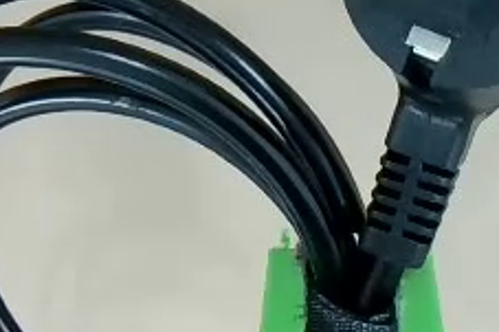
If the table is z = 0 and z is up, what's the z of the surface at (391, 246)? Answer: roughly 177 mm
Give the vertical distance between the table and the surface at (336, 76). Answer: roughly 0 mm
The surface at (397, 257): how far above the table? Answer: roughly 177 mm
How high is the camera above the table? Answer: roughly 294 mm
